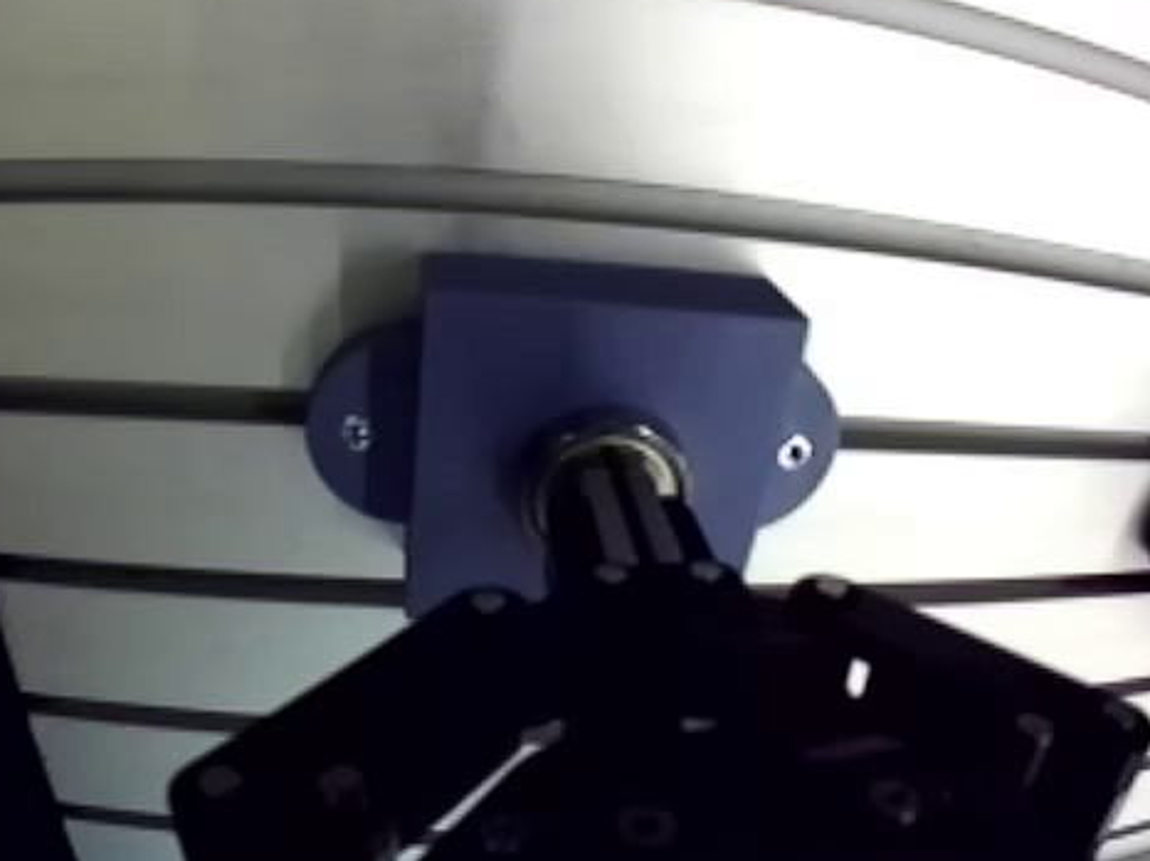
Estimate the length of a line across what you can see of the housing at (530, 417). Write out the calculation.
Physical size: about 11.2 cm
Opposite edges: (310, 451), (815, 375)
Size in the image = sqrt((815 - 310)^2 + (451 - 375)^2) = 511 px
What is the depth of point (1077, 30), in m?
0.169
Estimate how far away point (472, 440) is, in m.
0.184
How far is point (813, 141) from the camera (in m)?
0.182
